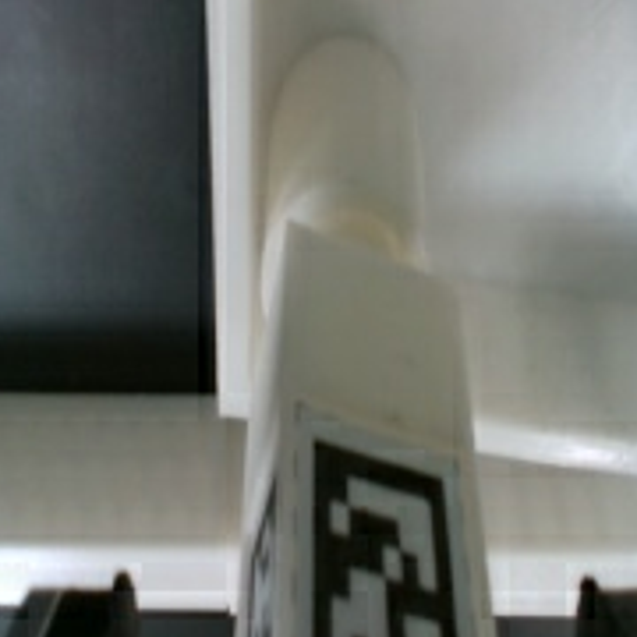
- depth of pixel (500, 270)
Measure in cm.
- approx. 14.1 cm
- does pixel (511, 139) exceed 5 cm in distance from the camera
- yes
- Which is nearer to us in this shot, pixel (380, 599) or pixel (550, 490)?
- pixel (380, 599)
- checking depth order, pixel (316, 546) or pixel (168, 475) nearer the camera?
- pixel (316, 546)
